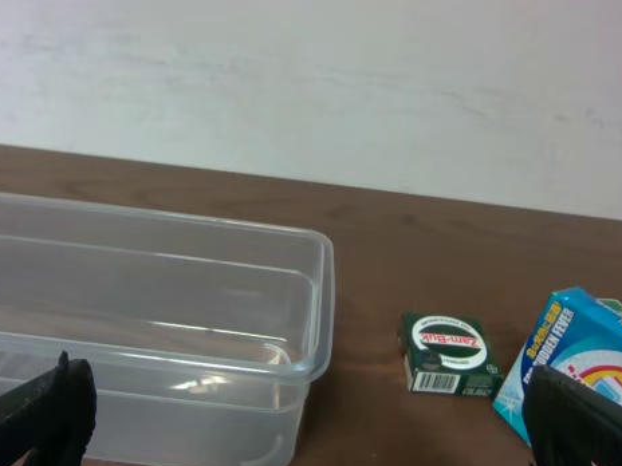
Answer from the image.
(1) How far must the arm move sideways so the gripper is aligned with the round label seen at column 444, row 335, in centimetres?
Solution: Right 10.2 centimetres
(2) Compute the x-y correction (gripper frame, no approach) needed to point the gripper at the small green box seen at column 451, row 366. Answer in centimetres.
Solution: Right 10.0 centimetres; down 13.8 centimetres
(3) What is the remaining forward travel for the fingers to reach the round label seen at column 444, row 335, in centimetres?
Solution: 19.9 centimetres
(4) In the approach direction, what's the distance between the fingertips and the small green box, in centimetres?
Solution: 17.0 centimetres
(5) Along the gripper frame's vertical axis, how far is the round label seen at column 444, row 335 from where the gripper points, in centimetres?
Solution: Down 13.3 centimetres
